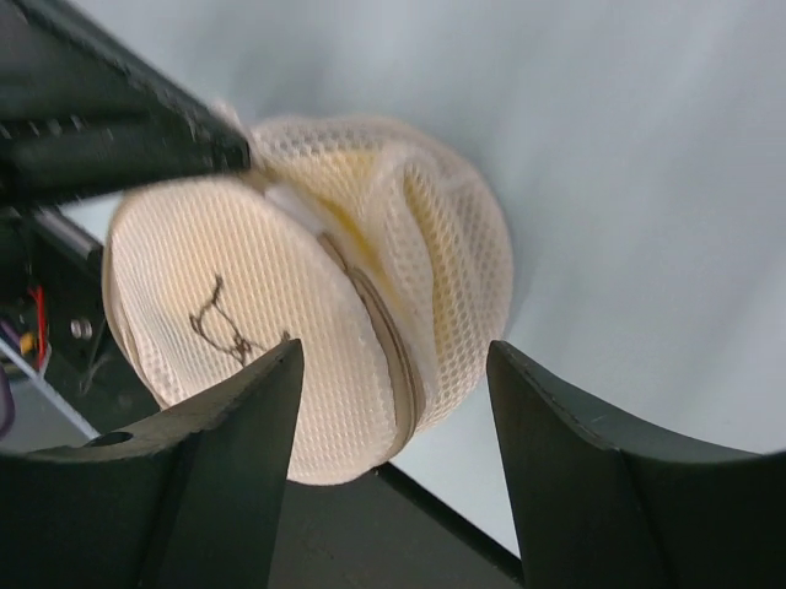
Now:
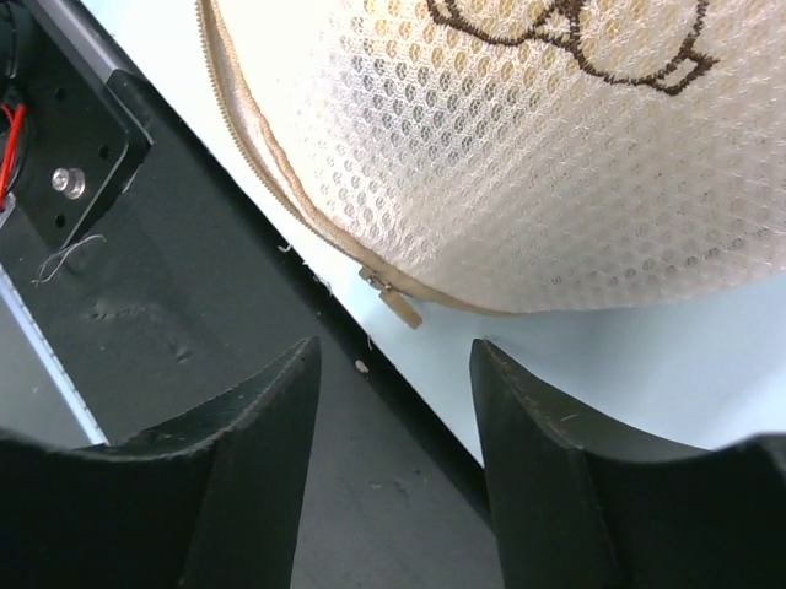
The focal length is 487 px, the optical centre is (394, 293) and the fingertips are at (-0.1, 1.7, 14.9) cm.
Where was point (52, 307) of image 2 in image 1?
[91, 407]
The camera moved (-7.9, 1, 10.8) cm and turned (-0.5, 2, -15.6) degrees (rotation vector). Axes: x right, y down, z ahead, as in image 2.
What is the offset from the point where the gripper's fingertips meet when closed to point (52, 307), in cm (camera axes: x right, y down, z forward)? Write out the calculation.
In image 1: (91, 407)
Lens distortion: small
Without the rotation = (91, 407) rotated by (0.5, -2, 15.6) degrees = (48, 315)
Disparity in y = 315 - 307 = 8 px, too small to triangulate
Depth ~ 22.7 cm
Right of the camera ~ -16.1 cm
Down from the camera ~ 0.7 cm
From the fingertips = (right, down, depth) - fingertips = (-16.1, 0.7, 22.7) - (-0.1, 1.7, 14.9) = (-16.0, -1.0, 7.8) cm
Would the fingertips close on that exact spot? no
